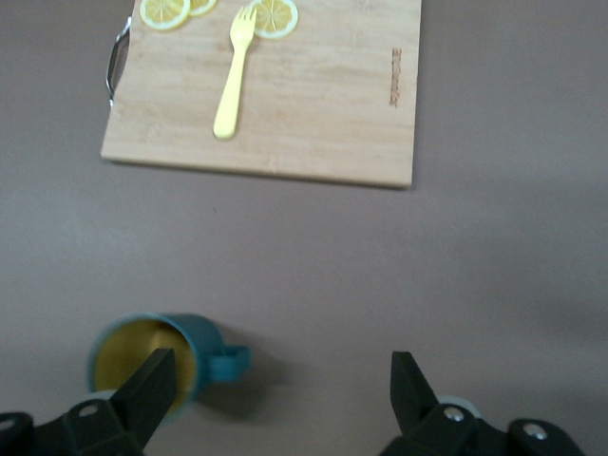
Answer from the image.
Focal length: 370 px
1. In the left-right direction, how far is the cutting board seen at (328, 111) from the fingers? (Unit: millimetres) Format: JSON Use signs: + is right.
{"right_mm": 32}
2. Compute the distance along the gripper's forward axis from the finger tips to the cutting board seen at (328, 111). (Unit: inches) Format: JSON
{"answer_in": 9.5}
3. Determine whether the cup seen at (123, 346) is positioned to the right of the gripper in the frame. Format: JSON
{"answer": false}
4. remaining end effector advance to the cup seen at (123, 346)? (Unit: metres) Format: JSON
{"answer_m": 0.126}
